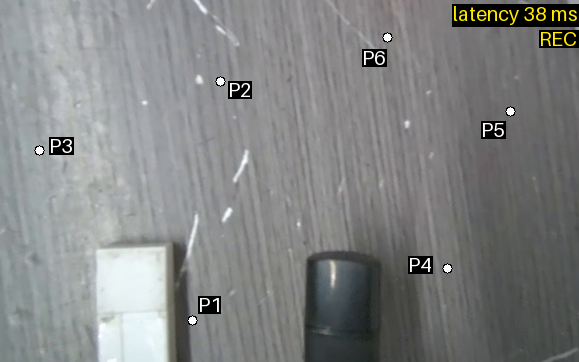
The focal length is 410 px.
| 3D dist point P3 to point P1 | 6 centimeters |
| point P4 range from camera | 12 centimeters |
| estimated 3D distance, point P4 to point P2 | 8 centimeters |
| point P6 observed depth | 12 centimeters |
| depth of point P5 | 12 centimeters |
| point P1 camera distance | 12 centimeters |
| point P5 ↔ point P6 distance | 4 centimeters |
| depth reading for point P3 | 12 centimeters |
